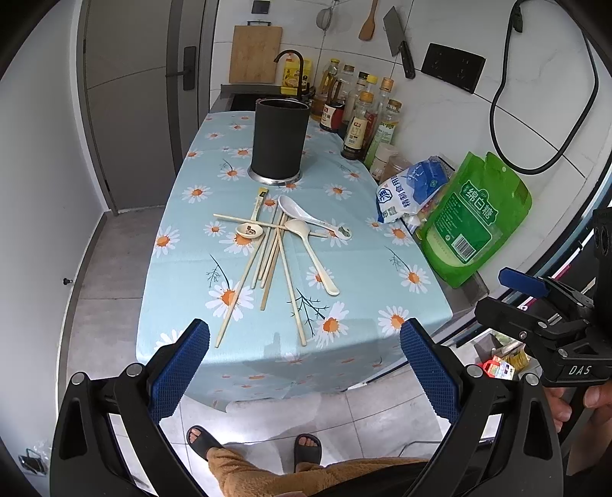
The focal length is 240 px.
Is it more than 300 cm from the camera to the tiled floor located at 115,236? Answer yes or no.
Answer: No.
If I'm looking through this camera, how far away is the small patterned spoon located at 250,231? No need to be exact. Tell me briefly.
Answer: I'd say 37 cm.
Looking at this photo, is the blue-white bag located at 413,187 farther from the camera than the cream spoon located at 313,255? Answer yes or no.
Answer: Yes.
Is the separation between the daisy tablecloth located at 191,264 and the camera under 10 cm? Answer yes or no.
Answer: No.
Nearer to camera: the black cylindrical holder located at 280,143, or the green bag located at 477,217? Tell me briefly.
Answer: The green bag is nearer the lens.
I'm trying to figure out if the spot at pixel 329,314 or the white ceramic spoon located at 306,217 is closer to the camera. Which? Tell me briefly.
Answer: The spot at pixel 329,314, it seems.
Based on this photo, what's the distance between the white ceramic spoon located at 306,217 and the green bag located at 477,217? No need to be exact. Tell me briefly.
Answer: Close to 30 cm.
